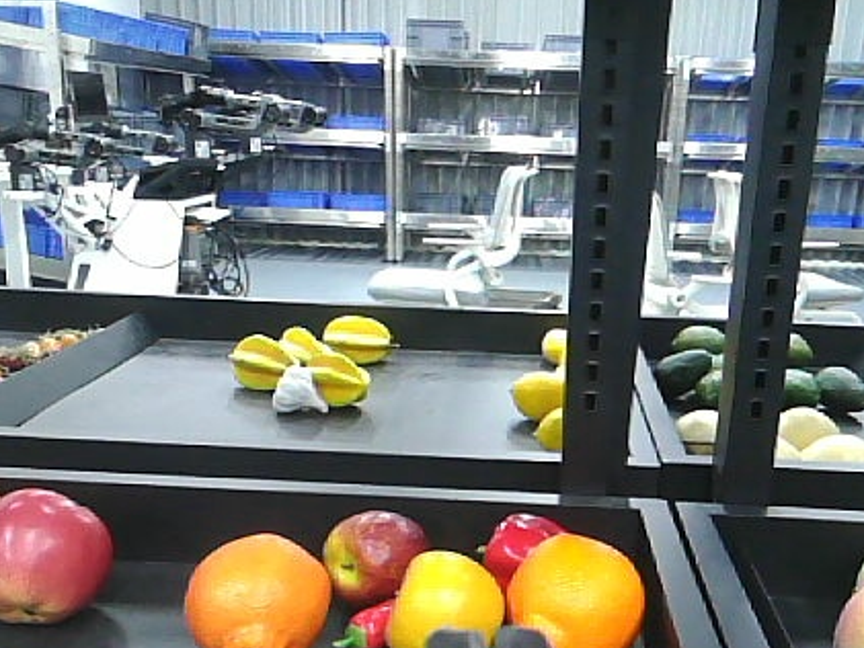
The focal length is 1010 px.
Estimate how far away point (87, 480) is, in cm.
82.7
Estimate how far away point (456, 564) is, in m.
0.674
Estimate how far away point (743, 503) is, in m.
0.829
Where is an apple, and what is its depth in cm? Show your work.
Pixel: (42, 548)
Endpoints: (38, 489), (38, 622)
Apparent size = 622 - 489 = 133 px
True size ~ 9.4 cm
Distance from the camera = focal length * true size / apparent size = 1010 * 9.4 / 133 = 71.4 cm
